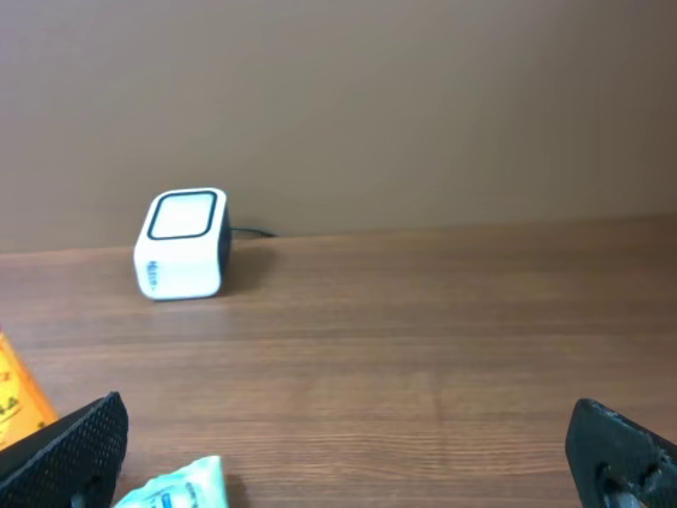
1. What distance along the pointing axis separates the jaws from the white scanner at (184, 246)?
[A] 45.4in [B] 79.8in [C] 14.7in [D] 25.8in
C
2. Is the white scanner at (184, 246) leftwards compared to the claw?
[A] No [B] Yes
B
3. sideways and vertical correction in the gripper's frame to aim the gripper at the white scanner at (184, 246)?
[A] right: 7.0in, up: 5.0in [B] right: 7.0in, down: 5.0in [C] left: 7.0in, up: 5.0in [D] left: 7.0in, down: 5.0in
D
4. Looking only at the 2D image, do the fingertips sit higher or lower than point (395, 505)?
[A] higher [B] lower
A
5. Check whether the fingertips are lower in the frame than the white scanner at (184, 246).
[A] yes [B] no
A
